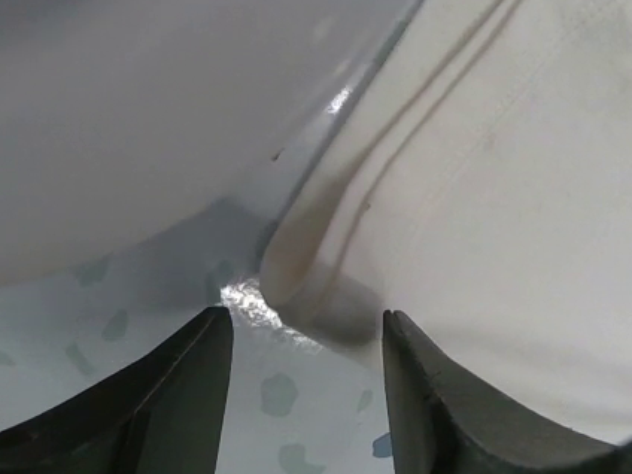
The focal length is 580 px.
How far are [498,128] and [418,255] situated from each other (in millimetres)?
43

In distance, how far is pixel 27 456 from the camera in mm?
62

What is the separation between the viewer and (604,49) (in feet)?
0.542

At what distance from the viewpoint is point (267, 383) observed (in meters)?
0.173

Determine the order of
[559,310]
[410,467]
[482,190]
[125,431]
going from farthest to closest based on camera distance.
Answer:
[559,310] → [482,190] → [410,467] → [125,431]

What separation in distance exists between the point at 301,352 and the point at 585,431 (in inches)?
5.08

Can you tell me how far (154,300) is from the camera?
6.04 inches

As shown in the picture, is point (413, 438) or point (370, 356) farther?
point (370, 356)

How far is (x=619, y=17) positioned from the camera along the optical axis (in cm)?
16.3

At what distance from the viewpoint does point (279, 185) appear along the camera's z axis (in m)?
0.152

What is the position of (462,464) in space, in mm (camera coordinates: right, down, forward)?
(16, 25, 64)

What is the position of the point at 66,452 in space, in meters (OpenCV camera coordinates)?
(-0.027, 0.023, 0.064)

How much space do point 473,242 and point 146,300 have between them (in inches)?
3.78

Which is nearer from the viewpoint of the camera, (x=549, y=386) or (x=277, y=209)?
(x=277, y=209)

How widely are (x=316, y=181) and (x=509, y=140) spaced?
0.059 metres

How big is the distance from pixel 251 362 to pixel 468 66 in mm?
103

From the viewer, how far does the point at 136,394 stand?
9.0cm

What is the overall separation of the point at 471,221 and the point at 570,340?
68 mm

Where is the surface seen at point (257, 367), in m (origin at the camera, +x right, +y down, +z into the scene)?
(-0.017, 0.038, 0.170)

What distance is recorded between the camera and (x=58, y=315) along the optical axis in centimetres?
14.7

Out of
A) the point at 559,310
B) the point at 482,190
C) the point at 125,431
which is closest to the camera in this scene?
the point at 125,431

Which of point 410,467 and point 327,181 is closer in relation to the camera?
point 410,467

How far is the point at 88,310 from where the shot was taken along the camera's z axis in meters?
0.149
